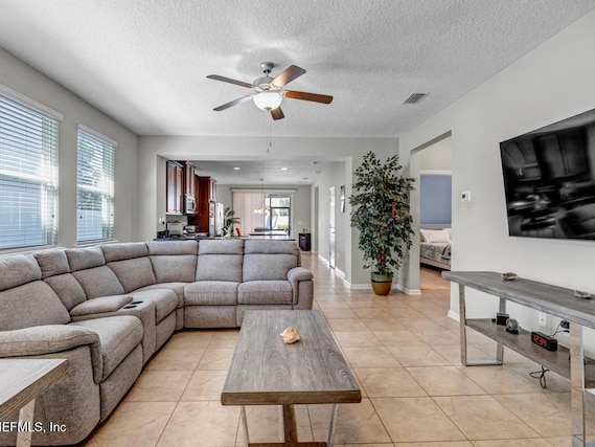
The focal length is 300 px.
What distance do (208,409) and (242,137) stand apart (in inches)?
164

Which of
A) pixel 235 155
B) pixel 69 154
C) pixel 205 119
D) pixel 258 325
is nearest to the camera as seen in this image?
pixel 258 325

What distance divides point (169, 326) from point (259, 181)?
8.21 m

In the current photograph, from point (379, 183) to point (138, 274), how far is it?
12.0 feet

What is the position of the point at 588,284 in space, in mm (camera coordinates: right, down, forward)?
(2002, 419, 2164)

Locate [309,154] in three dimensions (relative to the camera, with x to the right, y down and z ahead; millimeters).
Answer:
(189, -1203, 5223)

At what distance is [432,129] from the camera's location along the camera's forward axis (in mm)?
4258

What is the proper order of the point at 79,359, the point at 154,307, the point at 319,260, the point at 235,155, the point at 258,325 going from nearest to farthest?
the point at 79,359 → the point at 258,325 → the point at 154,307 → the point at 235,155 → the point at 319,260

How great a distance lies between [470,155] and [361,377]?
2.66m

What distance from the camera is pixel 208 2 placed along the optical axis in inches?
78.0

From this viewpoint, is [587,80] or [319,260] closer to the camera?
[587,80]

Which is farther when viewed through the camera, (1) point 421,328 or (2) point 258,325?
(1) point 421,328

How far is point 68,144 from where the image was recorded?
3208 mm

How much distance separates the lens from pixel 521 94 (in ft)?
9.05

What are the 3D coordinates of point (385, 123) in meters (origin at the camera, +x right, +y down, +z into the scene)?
(1.31, -1.50, 4.55)

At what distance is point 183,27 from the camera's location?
2.24 m

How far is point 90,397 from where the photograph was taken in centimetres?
160

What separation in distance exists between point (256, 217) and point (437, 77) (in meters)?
9.38

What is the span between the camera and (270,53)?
2.61 meters

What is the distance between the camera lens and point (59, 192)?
10.0ft

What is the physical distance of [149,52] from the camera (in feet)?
8.41

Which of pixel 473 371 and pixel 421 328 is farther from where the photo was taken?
pixel 421 328

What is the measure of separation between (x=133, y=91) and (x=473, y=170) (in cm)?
392
